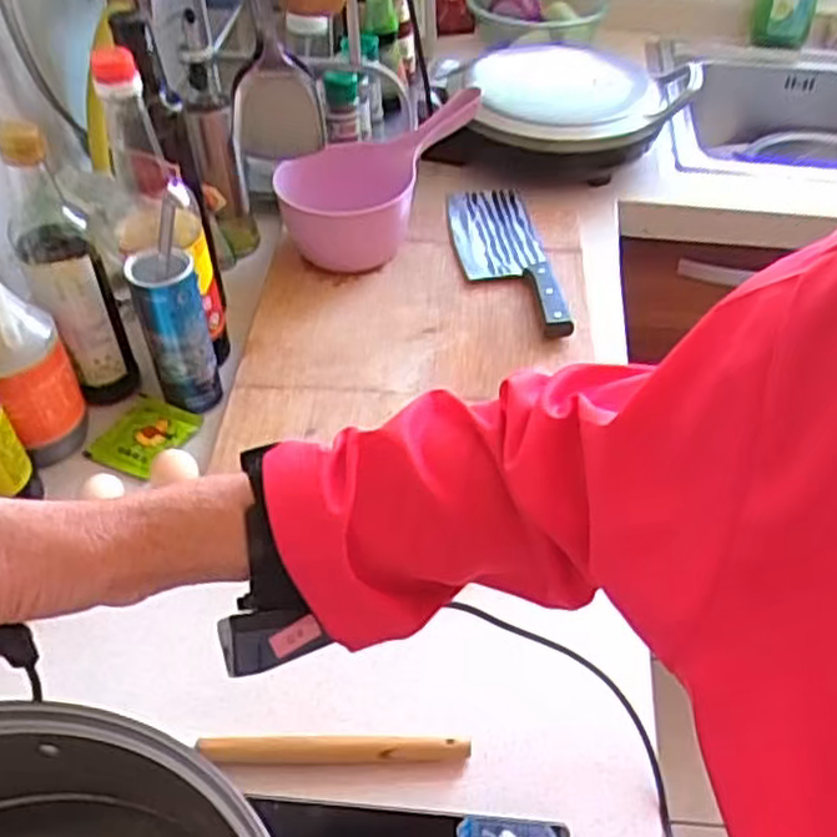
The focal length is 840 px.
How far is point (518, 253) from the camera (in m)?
0.86
